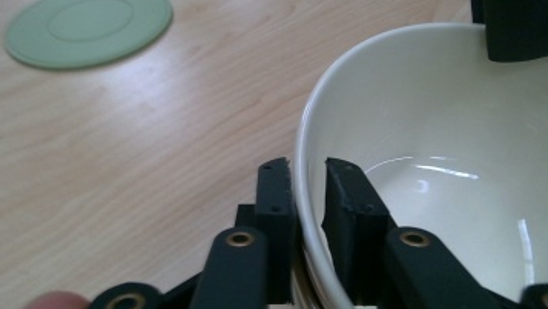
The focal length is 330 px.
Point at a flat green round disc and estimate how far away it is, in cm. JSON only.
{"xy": [89, 23], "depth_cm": 32.9}
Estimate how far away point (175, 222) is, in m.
0.20
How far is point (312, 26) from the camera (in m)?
0.33
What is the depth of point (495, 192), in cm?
18.2
